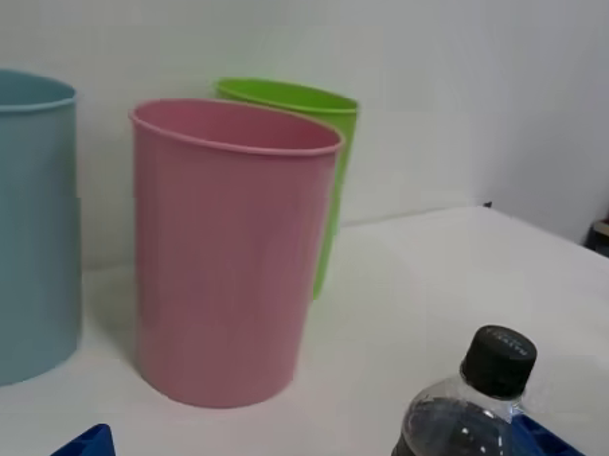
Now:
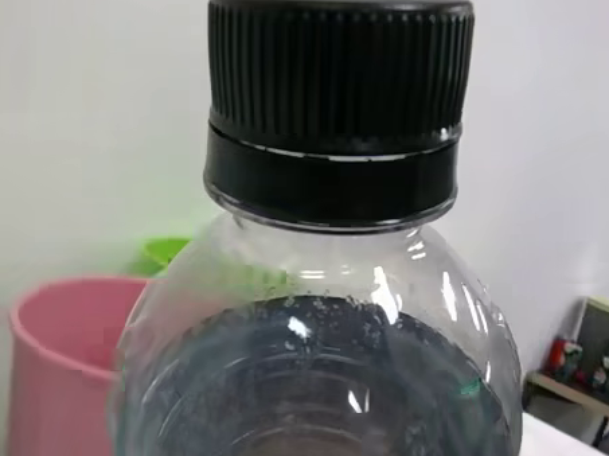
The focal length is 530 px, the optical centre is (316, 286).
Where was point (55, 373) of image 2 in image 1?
[168, 144]
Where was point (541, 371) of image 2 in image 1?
[607, 221]
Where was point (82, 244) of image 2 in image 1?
[164, 86]
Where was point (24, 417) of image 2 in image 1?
[149, 186]
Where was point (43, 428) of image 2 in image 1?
[163, 190]
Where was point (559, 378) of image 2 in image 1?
out of view
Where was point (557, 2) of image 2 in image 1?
out of view
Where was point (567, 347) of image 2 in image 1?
out of view
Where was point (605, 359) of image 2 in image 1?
out of view
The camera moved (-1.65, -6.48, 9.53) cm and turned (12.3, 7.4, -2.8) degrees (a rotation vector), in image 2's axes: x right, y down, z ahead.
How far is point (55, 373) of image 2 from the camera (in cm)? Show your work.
In image 1: (168, 144)
Lens distortion: small
With the camera's turn undone = (168, 144) rotated by (-12.3, -7.4, 2.8) degrees = (102, 249)
Disparity in y = 249 - 373 = -124 px
Pixels from centre = 249 - 286 = -37 px
Depth = (focal length * move down - pixels from centre * move ahead) / disparity = (530 * (-6.48) - (-37) * 9.53) / (-124) = (-3434.4 - (-352.61)) / (-124) = -3081.79 / (-124) = 24.9 cm
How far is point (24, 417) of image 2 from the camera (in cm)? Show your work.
In image 1: (149, 186)
Lens distortion: small
With the camera's turn undone = (149, 186) rotated by (-12.3, -7.4, 2.8) degrees = (77, 289)
Disparity in y = 289 - 417 = -128 px
Pixels from centre = 289 - 286 = 3 px
Depth = (focal length * move down - pixels from centre * move ahead) / disparity = (530 * (-6.48) - 3 * 9.53) / (-128) = (-3434.4 - 28.59) / (-128) = -3462.99 / (-128) = 27.1 cm
